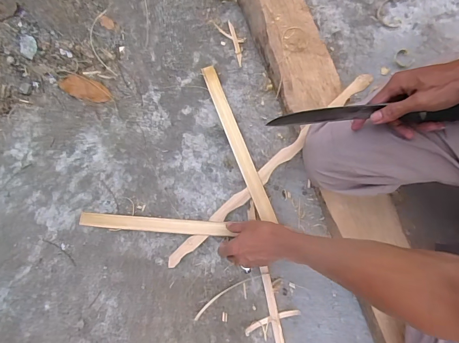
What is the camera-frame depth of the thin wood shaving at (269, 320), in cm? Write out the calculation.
Edges: (244, 332), (298, 310)
True span across the view ≈ 11.2 cm
Span in pixels = sqrt((298 - 244)^2 + (332 - 310)^2) = 58 px
Focal length ≈ 320 px
Depth = focal length * true span / span in pixels = 320 * 11.2 / 58 = 61.8 cm
